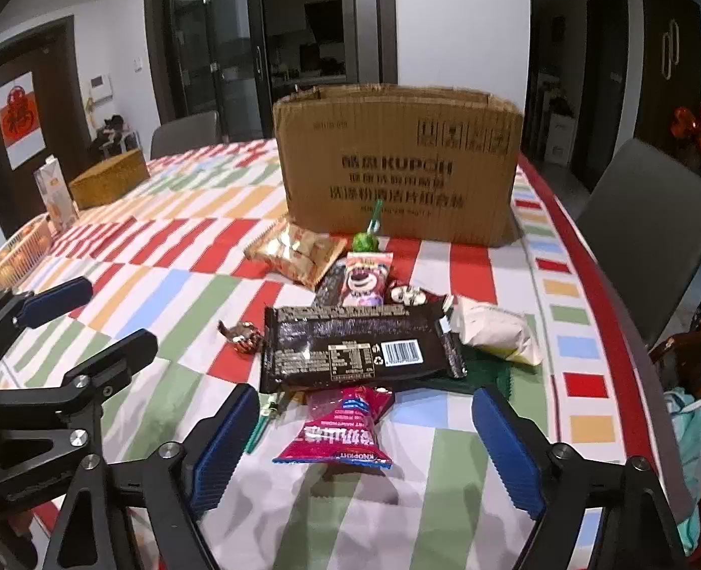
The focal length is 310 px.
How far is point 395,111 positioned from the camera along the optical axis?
0.775ft

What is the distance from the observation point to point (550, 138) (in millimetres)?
2624

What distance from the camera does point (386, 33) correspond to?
105.6cm

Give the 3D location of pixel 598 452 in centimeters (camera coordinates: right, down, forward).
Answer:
(16.3, 10.9, 13.3)

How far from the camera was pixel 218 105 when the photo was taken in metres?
1.601

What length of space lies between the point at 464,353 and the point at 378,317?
0.214 feet

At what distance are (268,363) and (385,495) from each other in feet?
0.337

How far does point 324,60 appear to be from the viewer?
3066mm

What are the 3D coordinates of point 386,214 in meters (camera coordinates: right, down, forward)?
(0.036, -0.072, 0.312)

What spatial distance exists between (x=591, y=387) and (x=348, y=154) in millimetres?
288

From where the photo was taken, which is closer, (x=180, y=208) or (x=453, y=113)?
(x=453, y=113)

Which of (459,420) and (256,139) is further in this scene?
(256,139)

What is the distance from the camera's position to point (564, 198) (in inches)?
82.78

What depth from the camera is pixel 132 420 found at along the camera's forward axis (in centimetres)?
18.0

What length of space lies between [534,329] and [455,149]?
0.555 ft

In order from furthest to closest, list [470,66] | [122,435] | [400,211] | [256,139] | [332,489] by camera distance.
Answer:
[256,139] → [470,66] → [400,211] → [122,435] → [332,489]

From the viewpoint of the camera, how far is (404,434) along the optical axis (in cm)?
17.1

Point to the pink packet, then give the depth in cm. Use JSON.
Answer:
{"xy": [344, 428], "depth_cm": 14.2}
